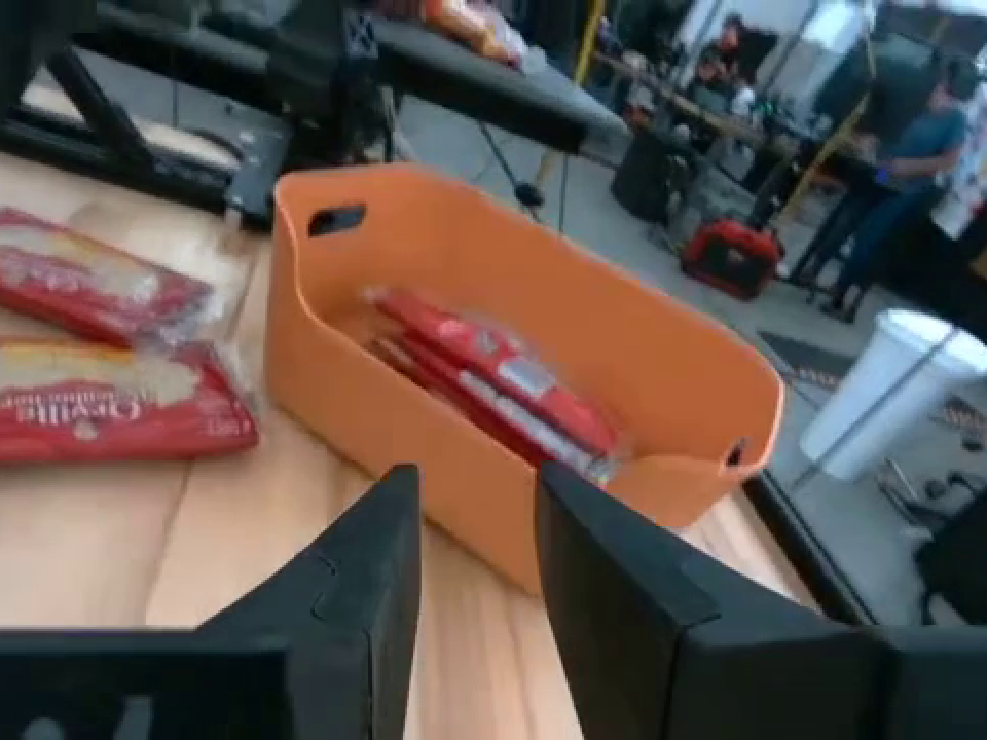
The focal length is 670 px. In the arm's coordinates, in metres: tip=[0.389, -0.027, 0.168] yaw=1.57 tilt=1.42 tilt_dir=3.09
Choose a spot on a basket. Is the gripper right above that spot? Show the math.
Basket: pixel (529, 391)
Where the gripper would land: below the image
Offset right in the image ≈ 0.090 m
Offset up in the image ≈ 0.234 m
Image right, in the arm's axes = (cos(yaw), sin(yaw)) = (cos(1.57), sin(1.57)) = (0.001, 1.000)
Image up, in the arm's axes = (-sin(yaw), cos(yaw)) = (-1.000, 0.001)
Move = offset right × image right + offset up × image up = 0.090 × (0.001, 1.000) + 0.234 × (-1.000, 0.001) = (-0.234, 0.090) m
Goal = tip + move = (0.389, -0.027) + (-0.234, 0.090) = (0.155, 0.063) m
Distance to move = √((-0.234)² + 0.090²) = 0.251 m
Lined up (within 0.02 m)? 0.251 ≥ 0.02, so no
